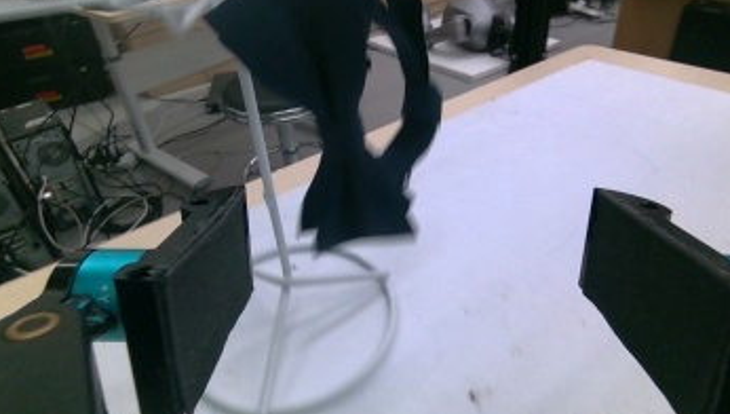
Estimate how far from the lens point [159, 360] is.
2.7 inches
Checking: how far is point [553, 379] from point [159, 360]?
9.3 inches
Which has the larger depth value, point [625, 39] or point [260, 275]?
Point [625, 39]
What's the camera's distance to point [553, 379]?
9.9 inches
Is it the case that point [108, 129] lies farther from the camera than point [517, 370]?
Yes
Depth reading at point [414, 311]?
11.7 inches
